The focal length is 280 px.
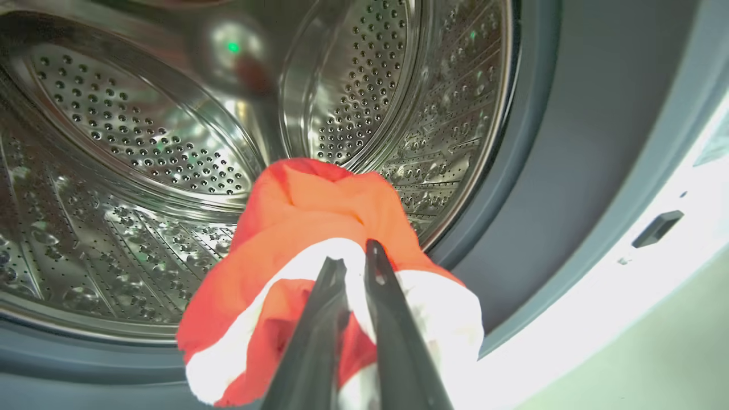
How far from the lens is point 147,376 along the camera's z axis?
174 mm

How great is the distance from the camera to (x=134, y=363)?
0.179 metres

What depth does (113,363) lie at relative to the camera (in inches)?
6.76

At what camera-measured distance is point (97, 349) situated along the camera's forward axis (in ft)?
0.572

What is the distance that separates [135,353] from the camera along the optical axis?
18.6 centimetres

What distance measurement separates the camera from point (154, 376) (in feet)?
0.578
